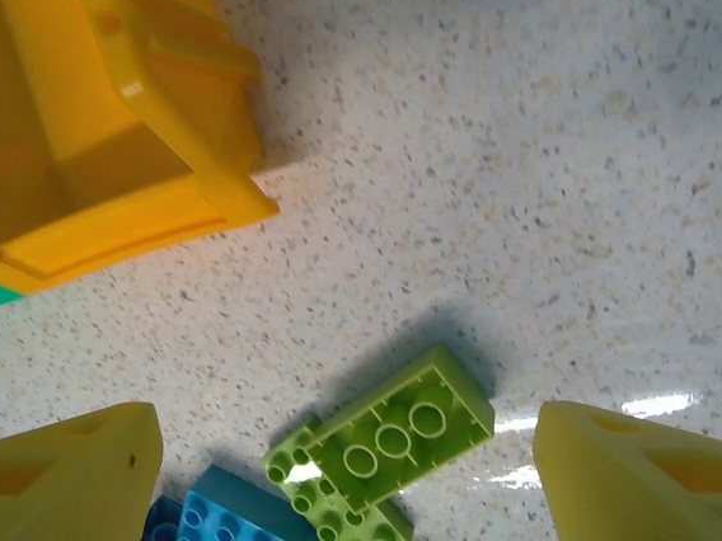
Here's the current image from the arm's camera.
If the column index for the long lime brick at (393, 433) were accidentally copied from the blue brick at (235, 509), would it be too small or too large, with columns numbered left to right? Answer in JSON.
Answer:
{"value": "too small"}
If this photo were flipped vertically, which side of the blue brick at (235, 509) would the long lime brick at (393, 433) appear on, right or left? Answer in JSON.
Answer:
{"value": "right"}
